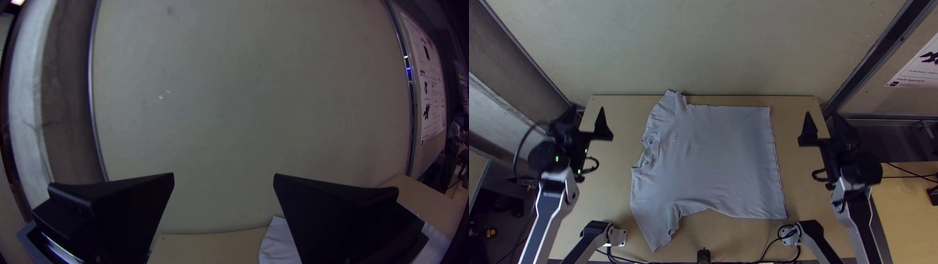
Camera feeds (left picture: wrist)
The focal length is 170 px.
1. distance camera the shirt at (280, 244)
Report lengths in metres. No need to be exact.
around 0.40 m
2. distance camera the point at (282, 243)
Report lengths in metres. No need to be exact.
around 0.40 m
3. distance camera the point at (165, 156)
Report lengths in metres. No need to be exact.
around 0.49 m
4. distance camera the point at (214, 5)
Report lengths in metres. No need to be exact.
around 0.42 m
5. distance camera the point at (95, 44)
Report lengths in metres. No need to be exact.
around 0.42 m
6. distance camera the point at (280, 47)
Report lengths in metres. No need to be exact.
around 0.45 m
